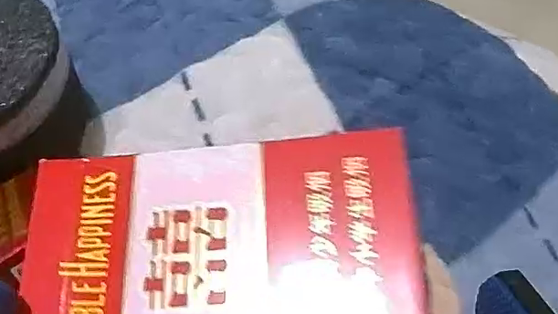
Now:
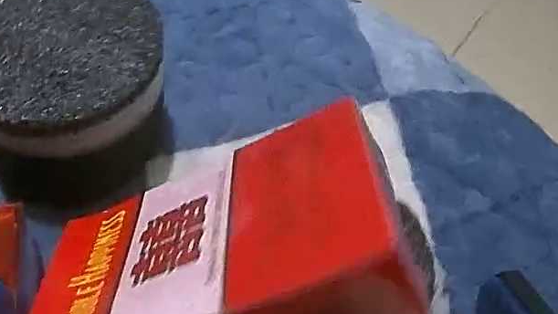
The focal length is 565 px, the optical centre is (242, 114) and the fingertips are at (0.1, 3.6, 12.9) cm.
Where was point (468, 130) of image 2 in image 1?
[367, 28]
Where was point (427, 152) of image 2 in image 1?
[326, 55]
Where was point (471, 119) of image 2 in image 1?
[370, 17]
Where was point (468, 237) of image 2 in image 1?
[379, 122]
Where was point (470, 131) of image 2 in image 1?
[370, 28]
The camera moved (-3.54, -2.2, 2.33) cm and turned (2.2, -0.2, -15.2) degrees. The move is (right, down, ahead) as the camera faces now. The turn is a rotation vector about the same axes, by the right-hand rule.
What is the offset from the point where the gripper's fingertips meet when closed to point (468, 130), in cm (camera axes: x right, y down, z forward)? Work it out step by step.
Match in image 1: (367, 28)
Lens distortion: too large to triangulate
Depth by eye ≈ 24.5 cm
Right of the camera ≈ 10.4 cm
Down from the camera ≈ 0.8 cm
Offset = (right, down, depth) - fingertips = (10.4, 0.8, 24.5) - (0.1, 3.6, 12.9) = (10.3, -2.8, 11.6) cm
If I closed now, would that point be between the fingertips? no
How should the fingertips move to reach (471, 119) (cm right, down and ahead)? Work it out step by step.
Match in image 1: (370, 17)
Lens distortion: too large to triangulate
Depth by eye ≈ 24.9 cm
Right of the camera ≈ 10.8 cm
Down from the camera ≈ 0.2 cm
Offset = (right, down, depth) - fingertips = (10.8, 0.2, 24.9) - (0.1, 3.6, 12.9) = (10.7, -3.4, 12.0) cm
If I closed now, would that point be between the fingertips? no
